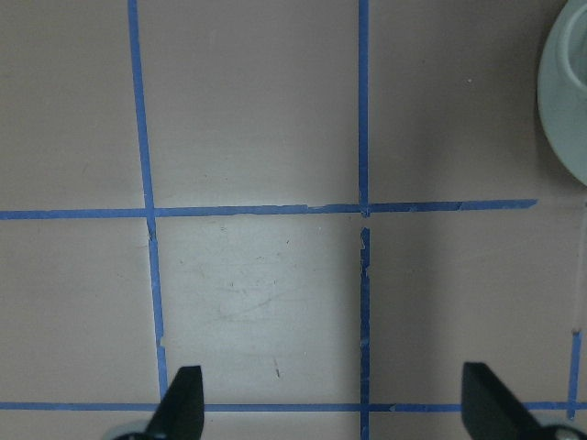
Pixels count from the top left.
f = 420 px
Does the camera see the spot at (299, 412) from a shorter distance than the spot at (480, 96)? Write 1 for yes and 0 for no. 0
camera to the spot at (511, 93) distance pls
Use m. A rough figure will do. Just the number. 0.44
At what distance from the camera does the spot at (158, 100) appear? Use m. A rough figure will do. Just the number. 0.46
Length of the straight line joining the spot at (107, 62) and the spot at (511, 93)? Use m. A rough figure will do. Just the number. 0.43
How distant is the spot at (158, 100) from the spot at (531, 341)? Use m. A rough figure will do. Just the number. 0.50
Can you tell how far the spot at (531, 341) is from the camera? Use m. A rough figure will do. Just the number. 0.48
How far from the camera would you say the spot at (158, 251) is? Use m. A rough figure will do. Just the number. 0.48
For this image, determine the depth of the spot at (107, 62). Use m. A rough figure will do. Just the number. 0.45
